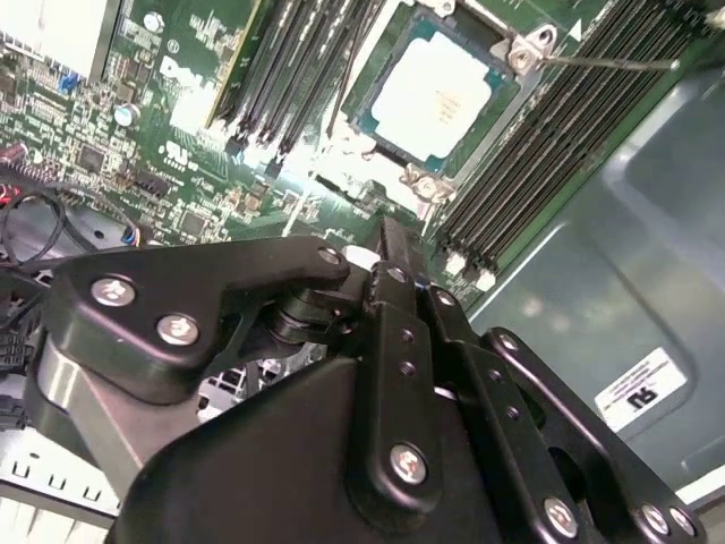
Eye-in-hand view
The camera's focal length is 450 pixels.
distance camera to the cpu at column 437, row 96 (centimetres): 20.2
distance from the spot at pixel column 143, row 112 to the cpu at column 437, row 96 (centimetres): 14.3
range to the spot at pixel column 395, row 163 (centimetres): 22.2
the spot at pixel column 143, row 112 depth from viewpoint (centimetres): 21.9
deeper object, the spot at pixel column 443, row 176 vs the spot at pixel column 535, row 52: spot at pixel column 443, row 176
the spot at pixel column 503, row 495 range from camera (centimetres): 7.0
the spot at pixel column 696, row 37 distance from lens (centimetres): 19.0
